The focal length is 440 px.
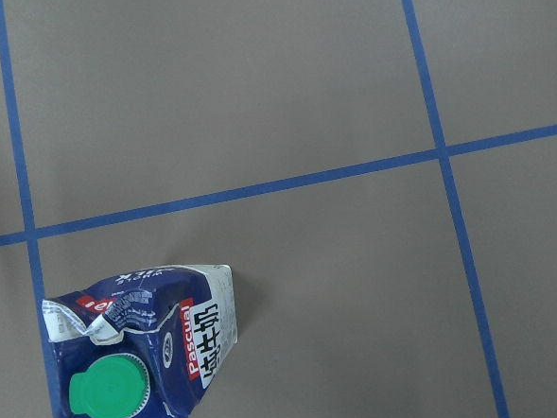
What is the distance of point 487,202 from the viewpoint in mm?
417

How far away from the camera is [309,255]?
416 millimetres

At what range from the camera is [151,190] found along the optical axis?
42.3 cm

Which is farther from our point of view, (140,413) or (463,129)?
(463,129)

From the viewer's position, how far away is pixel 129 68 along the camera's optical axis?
0.43 meters

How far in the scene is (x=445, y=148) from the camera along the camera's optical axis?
42.2cm

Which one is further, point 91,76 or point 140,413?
point 91,76

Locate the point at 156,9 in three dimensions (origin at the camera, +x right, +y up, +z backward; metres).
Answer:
(-0.120, 0.197, -0.438)

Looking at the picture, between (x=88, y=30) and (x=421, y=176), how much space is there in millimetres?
355

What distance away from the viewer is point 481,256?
0.41 m

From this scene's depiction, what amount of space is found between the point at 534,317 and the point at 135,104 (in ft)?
1.41

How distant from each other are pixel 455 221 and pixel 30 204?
1.329ft

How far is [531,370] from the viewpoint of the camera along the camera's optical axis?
40.3cm

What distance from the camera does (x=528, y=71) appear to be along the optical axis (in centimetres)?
42.6

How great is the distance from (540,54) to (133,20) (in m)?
0.40

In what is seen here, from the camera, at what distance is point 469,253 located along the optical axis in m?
0.41

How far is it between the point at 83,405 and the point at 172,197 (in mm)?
236

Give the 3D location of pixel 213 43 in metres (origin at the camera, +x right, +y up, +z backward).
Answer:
(-0.064, 0.163, -0.434)

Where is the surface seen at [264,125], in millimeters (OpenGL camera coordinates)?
(-14, 81, -427)

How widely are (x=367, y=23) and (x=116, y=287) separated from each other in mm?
338
